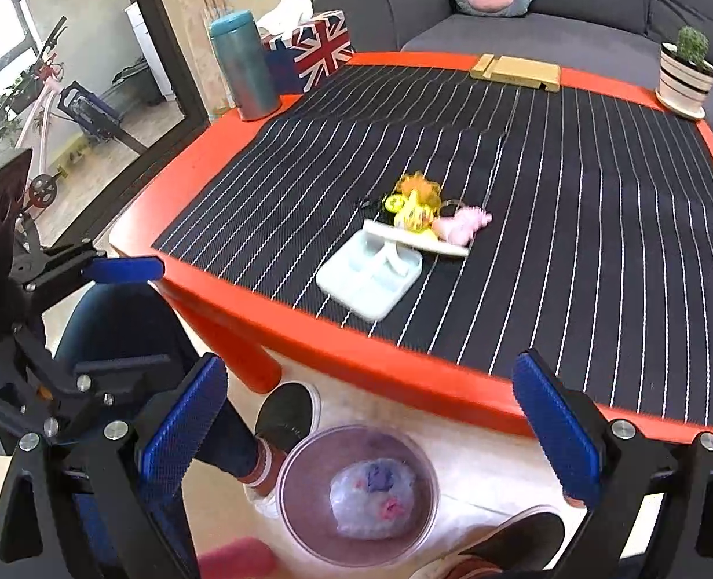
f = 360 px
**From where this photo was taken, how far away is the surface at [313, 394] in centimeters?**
70.0

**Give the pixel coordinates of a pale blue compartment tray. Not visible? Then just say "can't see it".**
[370, 279]

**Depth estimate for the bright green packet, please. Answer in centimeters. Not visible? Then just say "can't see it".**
can't see it

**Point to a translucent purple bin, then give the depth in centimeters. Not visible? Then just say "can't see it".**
[298, 461], 45.4 centimeters

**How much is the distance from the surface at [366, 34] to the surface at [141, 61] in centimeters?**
239.9

